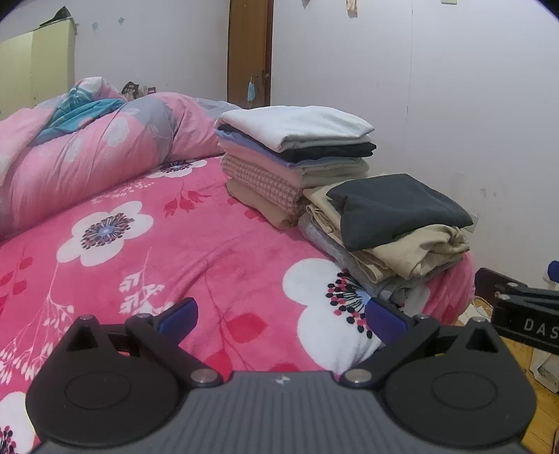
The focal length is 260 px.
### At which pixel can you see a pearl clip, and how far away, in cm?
I can't find the pearl clip in this picture.

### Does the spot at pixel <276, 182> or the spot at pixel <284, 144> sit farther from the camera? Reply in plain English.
I think the spot at pixel <276, 182>.

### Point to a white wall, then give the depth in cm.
<454, 105>, 85.8 cm

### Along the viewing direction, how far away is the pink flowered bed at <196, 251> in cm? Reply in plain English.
About 43.7 cm from the camera.

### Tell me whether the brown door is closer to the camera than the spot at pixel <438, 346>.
Nope

